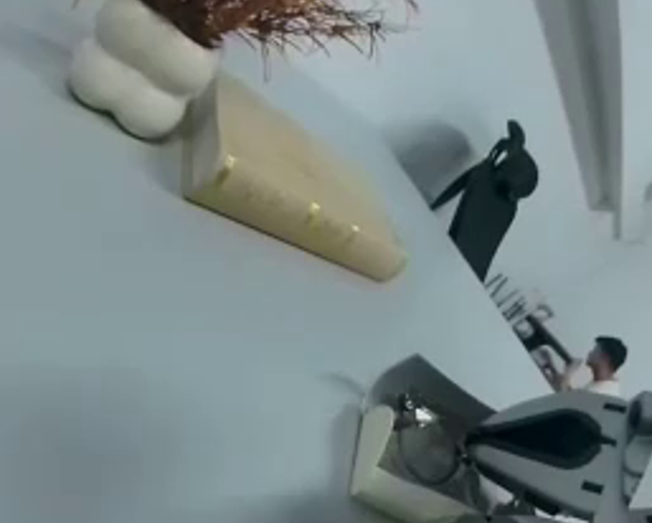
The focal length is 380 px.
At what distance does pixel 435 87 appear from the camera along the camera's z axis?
1.040 meters

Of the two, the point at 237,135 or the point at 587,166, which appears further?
the point at 587,166

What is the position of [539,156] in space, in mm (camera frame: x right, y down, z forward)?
(870, -489, 1469)

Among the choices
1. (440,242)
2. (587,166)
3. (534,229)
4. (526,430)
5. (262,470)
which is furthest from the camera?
(534,229)

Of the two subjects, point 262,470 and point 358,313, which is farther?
point 358,313

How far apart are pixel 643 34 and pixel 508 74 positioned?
44.0cm

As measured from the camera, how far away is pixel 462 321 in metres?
0.530

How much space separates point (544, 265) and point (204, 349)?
2821 mm

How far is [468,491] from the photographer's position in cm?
23.6

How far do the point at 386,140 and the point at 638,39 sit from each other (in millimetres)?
835

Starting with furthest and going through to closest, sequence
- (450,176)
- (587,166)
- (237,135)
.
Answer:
(587,166) > (450,176) > (237,135)

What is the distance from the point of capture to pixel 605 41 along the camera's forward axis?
0.917m

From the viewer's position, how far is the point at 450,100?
109.6 cm

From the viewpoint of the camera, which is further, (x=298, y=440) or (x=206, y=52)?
(x=206, y=52)

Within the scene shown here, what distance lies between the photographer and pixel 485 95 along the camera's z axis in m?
1.114

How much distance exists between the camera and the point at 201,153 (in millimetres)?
295

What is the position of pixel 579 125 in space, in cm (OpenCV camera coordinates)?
(100.8, -62.7, 136.5)

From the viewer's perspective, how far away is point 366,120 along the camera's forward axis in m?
1.072

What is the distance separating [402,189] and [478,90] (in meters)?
0.536

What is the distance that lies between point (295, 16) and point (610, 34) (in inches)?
44.50

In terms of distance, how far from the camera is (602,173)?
175.3 centimetres

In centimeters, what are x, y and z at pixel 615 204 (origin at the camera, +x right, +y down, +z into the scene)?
(174.1, -43.4, 194.5)

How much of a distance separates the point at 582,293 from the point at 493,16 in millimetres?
2485
